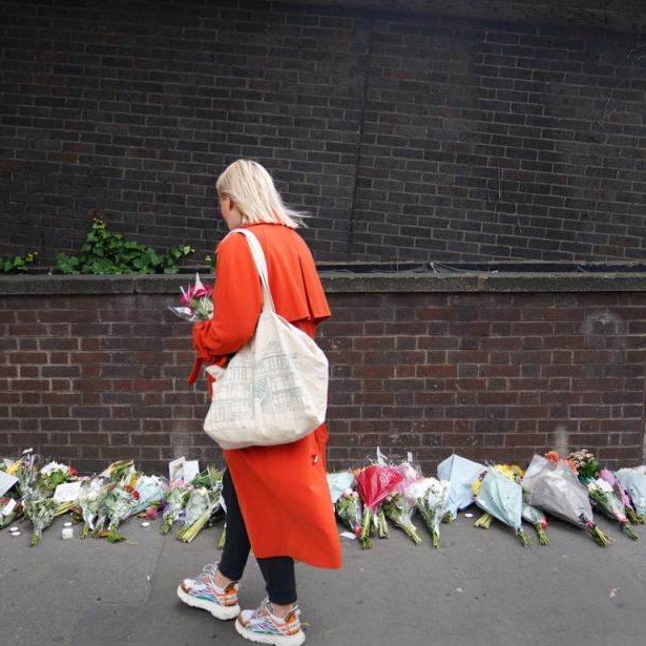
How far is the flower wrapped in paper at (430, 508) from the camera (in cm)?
439.5
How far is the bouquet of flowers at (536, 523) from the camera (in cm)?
434.8
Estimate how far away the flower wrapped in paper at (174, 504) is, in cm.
446.1
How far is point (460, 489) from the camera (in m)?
4.719
